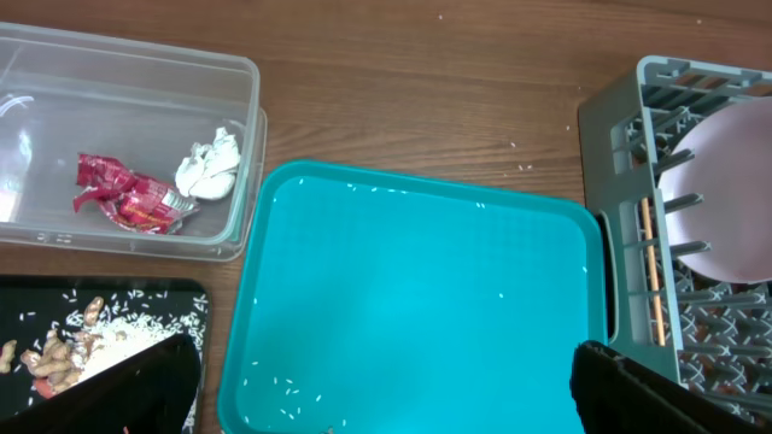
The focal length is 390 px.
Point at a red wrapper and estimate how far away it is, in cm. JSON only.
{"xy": [142, 204], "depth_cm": 41.0}
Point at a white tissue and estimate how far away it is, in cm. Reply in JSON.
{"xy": [205, 179], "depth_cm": 40.6}
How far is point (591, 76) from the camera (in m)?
0.560
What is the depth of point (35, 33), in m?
0.355
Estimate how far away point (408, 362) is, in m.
0.422
